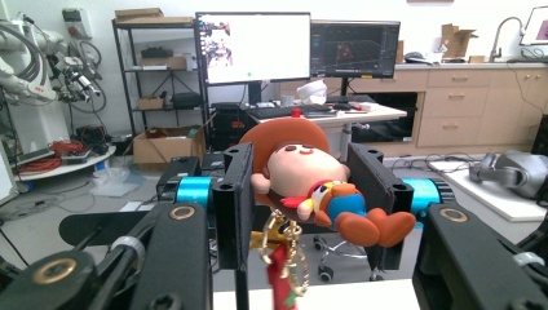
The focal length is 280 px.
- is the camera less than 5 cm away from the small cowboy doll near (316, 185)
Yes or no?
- no
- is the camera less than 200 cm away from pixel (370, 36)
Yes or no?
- yes
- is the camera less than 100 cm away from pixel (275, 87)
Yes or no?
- no
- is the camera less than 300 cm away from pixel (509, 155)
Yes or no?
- yes
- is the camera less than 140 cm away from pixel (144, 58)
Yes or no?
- no
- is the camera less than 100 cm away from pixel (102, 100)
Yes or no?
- no
